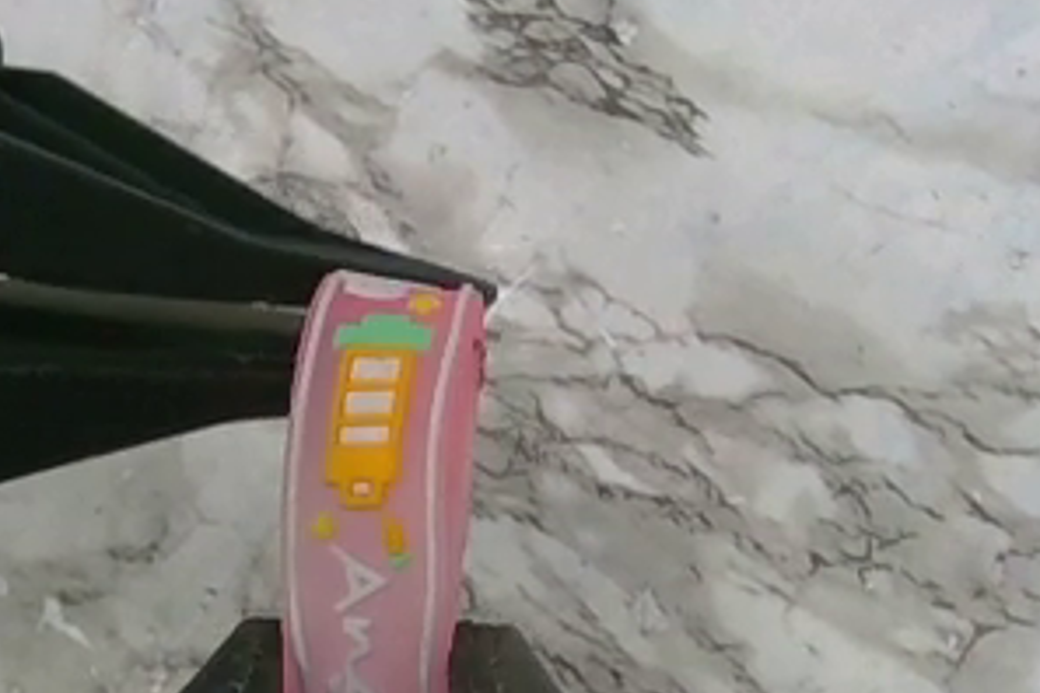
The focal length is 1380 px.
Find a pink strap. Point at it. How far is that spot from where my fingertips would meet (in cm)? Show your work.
Where the fingertips would meet: pixel (374, 645), depth ≈ 14.9 cm
Pink strap: pixel (386, 379), depth ≈ 14.5 cm
Ahead = object depth - fingertip depth = 14.5 - 14.9 = -0.4 cm
Right of the fingertips ≈ 0.2 cm
Down from the fingertips ≈ -2.8 cm
Total distance = √(ahead² + right² + down²) = √((-0.4)² + 0.2² + (-2.8)²) = 2.8 cm
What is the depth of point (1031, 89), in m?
0.333
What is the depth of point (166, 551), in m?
0.369
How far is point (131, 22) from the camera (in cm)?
37.6
